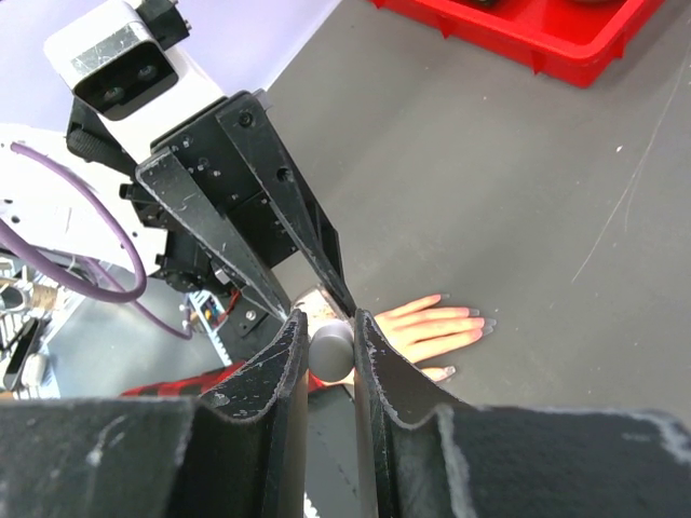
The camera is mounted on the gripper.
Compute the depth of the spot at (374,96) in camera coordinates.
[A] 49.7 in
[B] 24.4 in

B

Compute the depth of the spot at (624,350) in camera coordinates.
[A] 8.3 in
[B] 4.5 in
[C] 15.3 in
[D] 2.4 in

C

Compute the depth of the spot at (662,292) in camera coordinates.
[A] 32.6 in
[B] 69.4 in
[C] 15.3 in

C

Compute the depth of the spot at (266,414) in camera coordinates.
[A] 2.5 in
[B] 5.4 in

A

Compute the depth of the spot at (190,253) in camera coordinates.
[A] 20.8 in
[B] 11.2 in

A

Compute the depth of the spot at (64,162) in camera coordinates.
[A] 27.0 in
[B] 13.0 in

B

